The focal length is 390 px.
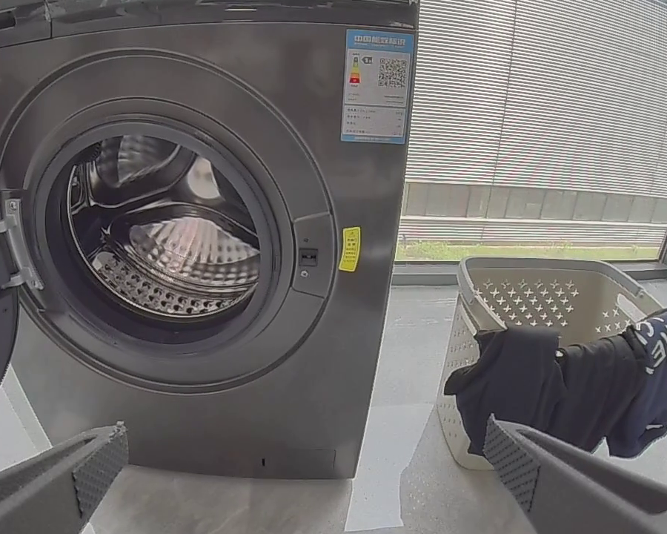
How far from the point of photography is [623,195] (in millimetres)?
1347

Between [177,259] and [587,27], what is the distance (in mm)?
1437

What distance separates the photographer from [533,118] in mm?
1160

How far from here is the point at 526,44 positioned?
3.415ft

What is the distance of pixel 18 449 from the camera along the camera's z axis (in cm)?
59.8

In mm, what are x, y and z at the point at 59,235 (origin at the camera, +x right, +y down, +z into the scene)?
(-371, -38, 445)

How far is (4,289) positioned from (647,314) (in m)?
1.056

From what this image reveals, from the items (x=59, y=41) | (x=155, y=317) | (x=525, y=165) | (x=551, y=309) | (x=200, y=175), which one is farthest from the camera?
(x=525, y=165)

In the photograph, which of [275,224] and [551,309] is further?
[551,309]

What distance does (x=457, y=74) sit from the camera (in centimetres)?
107.6

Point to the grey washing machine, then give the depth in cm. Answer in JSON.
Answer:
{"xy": [182, 188], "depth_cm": 66.4}

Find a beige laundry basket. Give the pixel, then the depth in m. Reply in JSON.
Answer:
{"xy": [551, 297], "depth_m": 0.782}

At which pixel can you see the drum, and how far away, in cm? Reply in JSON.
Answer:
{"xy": [164, 248], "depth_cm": 71.0}

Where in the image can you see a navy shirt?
(656, 366)

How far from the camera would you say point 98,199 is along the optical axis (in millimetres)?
683

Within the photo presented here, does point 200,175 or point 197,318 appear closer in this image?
point 197,318

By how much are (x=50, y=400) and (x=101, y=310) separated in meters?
0.231

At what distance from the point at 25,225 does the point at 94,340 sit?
0.189 meters

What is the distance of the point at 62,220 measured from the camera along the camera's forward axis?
17.77 inches

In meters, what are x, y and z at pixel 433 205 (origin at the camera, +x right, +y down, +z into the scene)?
(0.344, -0.208, 1.286)

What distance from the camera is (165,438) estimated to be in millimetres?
582
